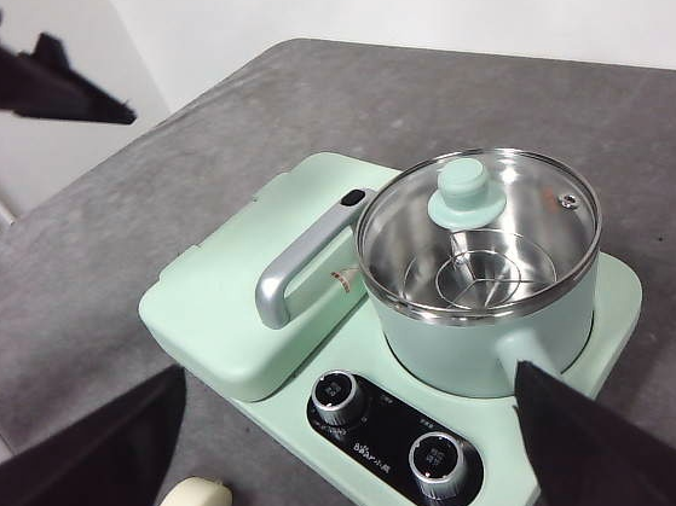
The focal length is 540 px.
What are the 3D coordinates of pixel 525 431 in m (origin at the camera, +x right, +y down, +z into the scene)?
(0.039, 0.037, 0.114)

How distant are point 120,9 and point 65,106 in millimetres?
1387

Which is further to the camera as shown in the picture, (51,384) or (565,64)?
(565,64)

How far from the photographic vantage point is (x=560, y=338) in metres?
0.330

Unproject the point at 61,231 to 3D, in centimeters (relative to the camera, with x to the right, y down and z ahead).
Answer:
(-39.0, -3.1, 78.1)

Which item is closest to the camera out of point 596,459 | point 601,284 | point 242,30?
point 596,459

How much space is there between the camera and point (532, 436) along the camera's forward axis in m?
0.110

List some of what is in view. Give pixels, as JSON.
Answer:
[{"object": "glass lid", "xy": [481, 227]}]

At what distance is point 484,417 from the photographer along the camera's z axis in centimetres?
35.1

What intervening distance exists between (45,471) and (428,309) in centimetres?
25.3

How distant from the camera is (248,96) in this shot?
3.096 feet

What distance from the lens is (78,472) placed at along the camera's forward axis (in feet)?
0.272

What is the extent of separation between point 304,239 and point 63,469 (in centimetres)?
34.8

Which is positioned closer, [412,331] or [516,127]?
[412,331]

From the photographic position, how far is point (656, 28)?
25.45 inches

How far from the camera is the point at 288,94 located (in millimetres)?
905

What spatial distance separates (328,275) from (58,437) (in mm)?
342

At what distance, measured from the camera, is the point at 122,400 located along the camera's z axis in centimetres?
10.4
